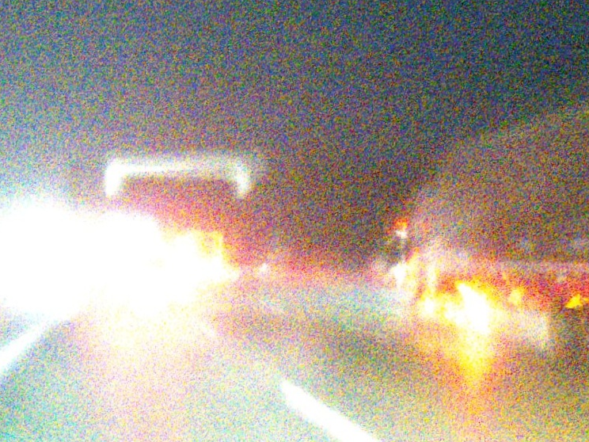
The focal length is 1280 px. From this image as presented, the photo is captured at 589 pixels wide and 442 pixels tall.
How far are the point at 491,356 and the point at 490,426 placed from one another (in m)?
12.8

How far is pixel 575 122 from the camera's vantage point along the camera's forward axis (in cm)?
1990

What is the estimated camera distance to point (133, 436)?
1081 cm

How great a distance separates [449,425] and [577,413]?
1.75 metres

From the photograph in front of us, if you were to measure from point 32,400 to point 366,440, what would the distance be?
12.7ft

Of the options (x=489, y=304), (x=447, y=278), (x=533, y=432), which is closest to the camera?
(x=533, y=432)

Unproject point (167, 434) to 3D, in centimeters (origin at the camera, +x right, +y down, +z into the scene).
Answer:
(-106, 171, 1066)

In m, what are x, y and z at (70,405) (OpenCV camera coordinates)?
(-2.27, 1.78, 12.84)

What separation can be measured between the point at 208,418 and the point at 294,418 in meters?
0.81

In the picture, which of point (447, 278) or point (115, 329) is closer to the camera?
point (447, 278)

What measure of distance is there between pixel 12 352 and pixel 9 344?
5.19 ft

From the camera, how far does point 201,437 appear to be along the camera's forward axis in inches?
427

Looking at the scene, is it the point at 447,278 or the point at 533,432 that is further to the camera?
the point at 447,278

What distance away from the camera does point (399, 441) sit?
10307 mm

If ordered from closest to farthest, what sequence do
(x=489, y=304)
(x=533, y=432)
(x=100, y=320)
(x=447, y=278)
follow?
(x=533, y=432) → (x=489, y=304) → (x=447, y=278) → (x=100, y=320)

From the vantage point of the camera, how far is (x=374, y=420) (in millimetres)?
11780

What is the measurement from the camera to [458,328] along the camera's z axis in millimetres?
24649

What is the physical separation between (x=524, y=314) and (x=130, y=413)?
1167cm

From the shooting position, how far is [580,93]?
65.5ft

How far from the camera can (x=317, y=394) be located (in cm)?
1440

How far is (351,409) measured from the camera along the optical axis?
12.2 m

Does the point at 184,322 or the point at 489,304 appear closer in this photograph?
the point at 489,304

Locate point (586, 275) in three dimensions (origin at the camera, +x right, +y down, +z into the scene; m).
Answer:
(4.32, 0.78, 19.72)
